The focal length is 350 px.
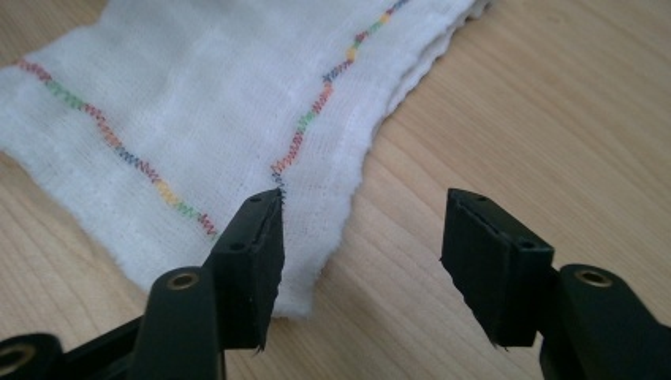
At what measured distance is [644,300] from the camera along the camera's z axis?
0.15 metres

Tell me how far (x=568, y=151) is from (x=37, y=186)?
248 mm

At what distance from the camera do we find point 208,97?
0.16 m

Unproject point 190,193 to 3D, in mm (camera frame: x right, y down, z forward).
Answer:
(-53, 2, 125)

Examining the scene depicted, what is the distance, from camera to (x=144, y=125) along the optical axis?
0.15 meters

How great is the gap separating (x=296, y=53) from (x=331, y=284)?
11.5 centimetres

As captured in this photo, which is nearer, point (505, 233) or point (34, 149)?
point (505, 233)

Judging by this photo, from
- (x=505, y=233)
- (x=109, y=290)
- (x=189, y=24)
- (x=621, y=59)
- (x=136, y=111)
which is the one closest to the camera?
(x=505, y=233)

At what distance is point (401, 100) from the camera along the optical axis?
179 mm

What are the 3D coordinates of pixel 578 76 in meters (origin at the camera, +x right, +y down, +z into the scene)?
(0.152, -0.071, 0.213)

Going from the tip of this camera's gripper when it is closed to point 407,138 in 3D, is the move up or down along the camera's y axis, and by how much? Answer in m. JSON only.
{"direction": "up", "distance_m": 0.032}

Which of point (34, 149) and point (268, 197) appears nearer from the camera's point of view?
point (268, 197)

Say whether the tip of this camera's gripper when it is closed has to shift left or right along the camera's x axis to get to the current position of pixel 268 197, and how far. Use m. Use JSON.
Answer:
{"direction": "left", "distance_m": 0.026}

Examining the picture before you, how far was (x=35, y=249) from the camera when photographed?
0.12 meters

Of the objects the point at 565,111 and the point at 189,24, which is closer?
the point at 189,24

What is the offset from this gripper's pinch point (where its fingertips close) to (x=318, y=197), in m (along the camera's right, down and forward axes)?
(-0.015, -0.004, 0.023)

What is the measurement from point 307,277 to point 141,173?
0.07 meters

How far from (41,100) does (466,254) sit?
6.85 inches

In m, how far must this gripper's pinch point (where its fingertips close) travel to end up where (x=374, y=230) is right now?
0.04

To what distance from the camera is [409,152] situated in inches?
6.58

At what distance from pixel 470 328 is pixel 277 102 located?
12.7 cm

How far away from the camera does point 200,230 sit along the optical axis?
118 millimetres

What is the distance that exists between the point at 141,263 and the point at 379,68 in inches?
5.44

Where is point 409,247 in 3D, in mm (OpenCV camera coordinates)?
(31, 25, 146)

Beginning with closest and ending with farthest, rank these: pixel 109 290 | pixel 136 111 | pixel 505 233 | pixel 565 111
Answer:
pixel 505 233, pixel 109 290, pixel 136 111, pixel 565 111

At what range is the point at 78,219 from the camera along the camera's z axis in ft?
0.42

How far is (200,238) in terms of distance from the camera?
116 millimetres
